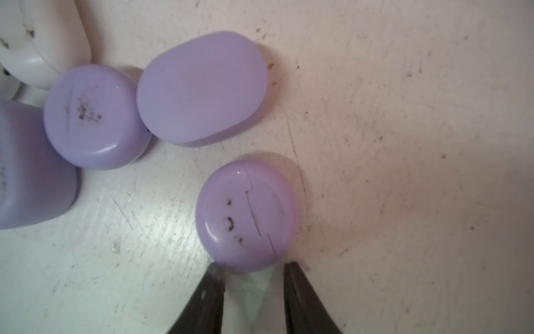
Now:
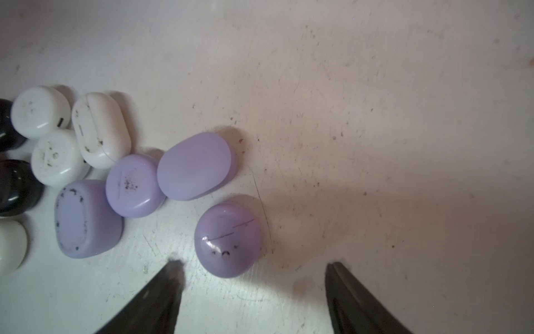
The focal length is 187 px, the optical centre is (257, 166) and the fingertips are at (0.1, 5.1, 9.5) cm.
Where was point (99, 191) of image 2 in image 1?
[28, 119]
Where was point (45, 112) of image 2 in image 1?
out of view
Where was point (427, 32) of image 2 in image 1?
out of view
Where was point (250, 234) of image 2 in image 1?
[278, 206]
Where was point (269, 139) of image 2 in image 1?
[314, 67]
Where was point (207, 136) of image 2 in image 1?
[227, 37]
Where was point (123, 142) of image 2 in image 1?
[76, 43]
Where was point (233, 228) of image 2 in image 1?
[253, 196]
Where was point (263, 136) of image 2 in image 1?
[306, 63]
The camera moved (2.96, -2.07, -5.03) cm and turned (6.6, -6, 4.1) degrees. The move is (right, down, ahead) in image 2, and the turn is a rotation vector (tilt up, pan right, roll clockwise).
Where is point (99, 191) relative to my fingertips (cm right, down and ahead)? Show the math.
In image 1: (28, 119)
Lens distortion: small, but non-square pixels can throw off triangulation
Depth by eye ≈ 15.1 cm
Right of the camera = (x - centre x) × depth / focal length = (99 - 257) × 15.1 / 187 = -12.8 cm
Down from the camera = (y - centre y) × depth / focal length = (191 - 166) × 15.1 / 187 = 2.0 cm
Offset = (right, down, depth) - fingertips = (-12.8, 2.0, 15.1) - (0.1, 5.1, 9.5) = (-12.9, -3.1, 5.6) cm
Between the fingers? no
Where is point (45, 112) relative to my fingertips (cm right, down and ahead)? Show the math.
In image 1: out of view, so can't triangulate
Depth by eye ≈ 17.1 cm
Right of the camera ≈ -19.4 cm
Down from the camera ≈ -4.7 cm
Offset = (right, down, depth) - fingertips = (-19.4, -4.7, 17.1) - (0.1, 5.1, 9.5) = (-19.5, -9.8, 7.6) cm
Between the fingers? no
